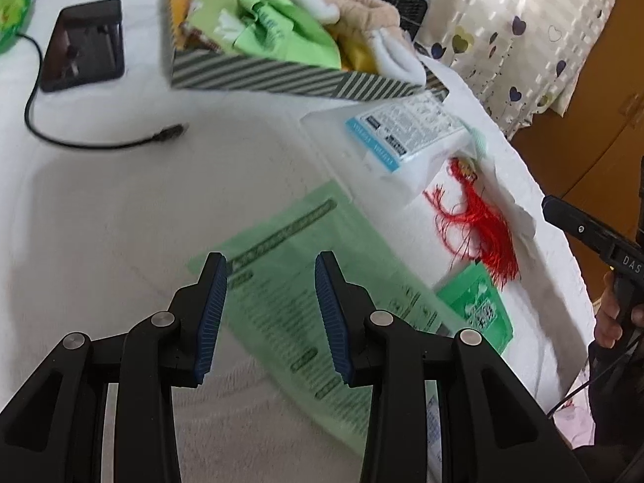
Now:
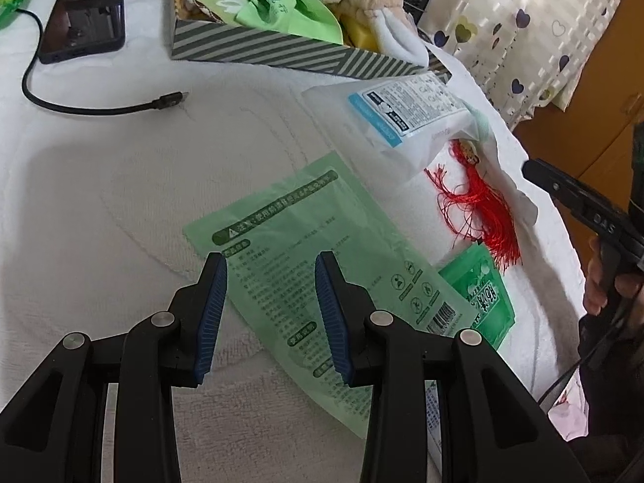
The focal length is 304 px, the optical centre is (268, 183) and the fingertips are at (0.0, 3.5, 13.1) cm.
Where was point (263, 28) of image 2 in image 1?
[261, 55]
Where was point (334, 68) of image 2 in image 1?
[332, 91]
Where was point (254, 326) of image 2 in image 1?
[257, 354]
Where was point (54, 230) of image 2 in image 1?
[61, 266]
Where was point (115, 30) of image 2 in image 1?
[114, 58]
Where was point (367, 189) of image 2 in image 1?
[365, 216]
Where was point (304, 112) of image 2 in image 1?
[303, 140]
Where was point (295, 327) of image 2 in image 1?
[297, 353]
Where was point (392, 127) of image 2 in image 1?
[390, 152]
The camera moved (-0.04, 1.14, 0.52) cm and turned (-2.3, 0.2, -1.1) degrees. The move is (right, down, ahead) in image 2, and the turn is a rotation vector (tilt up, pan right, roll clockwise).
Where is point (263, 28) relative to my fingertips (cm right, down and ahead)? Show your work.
Match in image 1: (261, 55)
Lens distortion: too large to triangulate
Estimated depth: about 22.5 cm
Right of the camera: about -0.4 cm
Down from the camera: about -12.6 cm
Offset = (right, down, depth) - fingertips = (-0.4, -12.6, 22.5) - (0.0, 3.5, 13.1) = (-0.4, -16.1, 9.4) cm
Between the fingers? no
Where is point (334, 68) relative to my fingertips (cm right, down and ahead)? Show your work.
Match in image 1: (332, 91)
Lens distortion: too large to triangulate
Estimated depth: about 26.2 cm
Right of the camera: about 6.1 cm
Down from the camera: about -10.6 cm
Offset = (right, down, depth) - fingertips = (6.1, -10.6, 26.2) - (0.0, 3.5, 13.1) = (6.1, -14.1, 13.1) cm
Between the fingers? no
